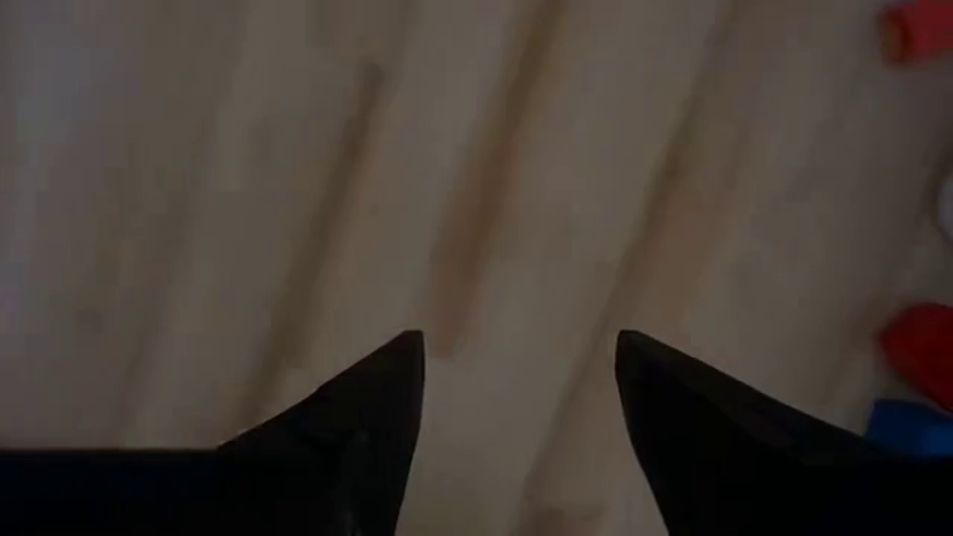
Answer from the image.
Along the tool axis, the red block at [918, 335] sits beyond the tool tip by 0.123m.
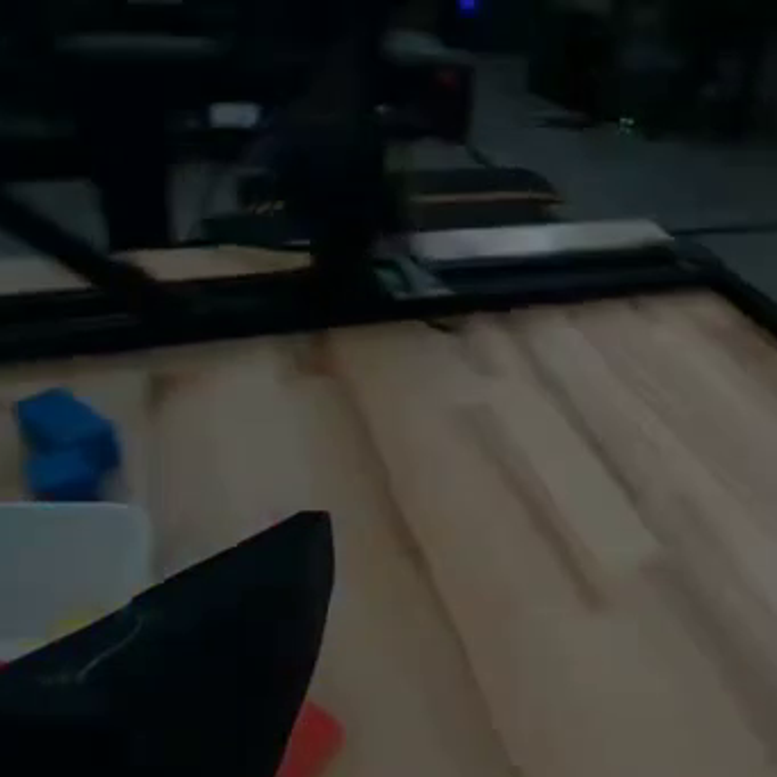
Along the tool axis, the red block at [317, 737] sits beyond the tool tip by 0.145m.
